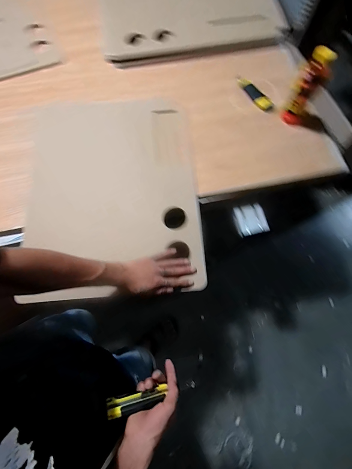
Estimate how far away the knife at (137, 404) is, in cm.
45.0
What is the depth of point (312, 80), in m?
0.614
